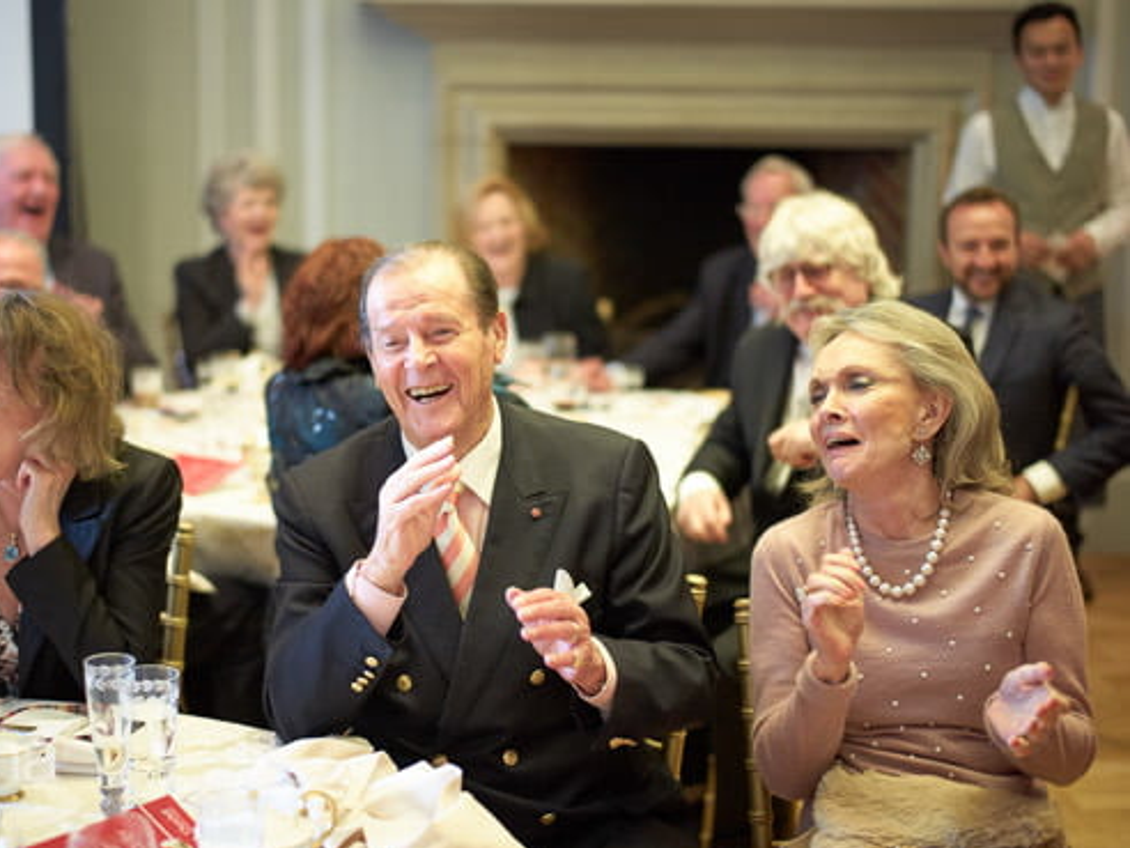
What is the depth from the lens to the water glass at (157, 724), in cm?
195.6
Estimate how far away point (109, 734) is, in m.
1.92
